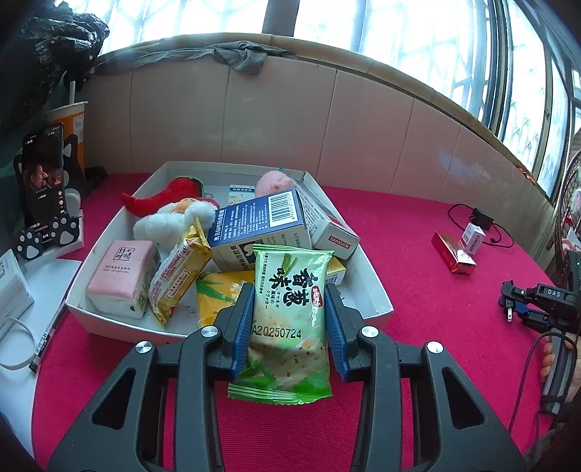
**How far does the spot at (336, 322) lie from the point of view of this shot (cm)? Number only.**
8.7

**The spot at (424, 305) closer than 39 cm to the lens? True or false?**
true

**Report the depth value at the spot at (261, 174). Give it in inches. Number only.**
14.9

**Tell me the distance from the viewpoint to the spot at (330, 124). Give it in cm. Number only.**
39.6

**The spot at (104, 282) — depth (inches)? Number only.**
5.2

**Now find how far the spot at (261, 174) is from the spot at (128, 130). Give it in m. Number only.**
0.295

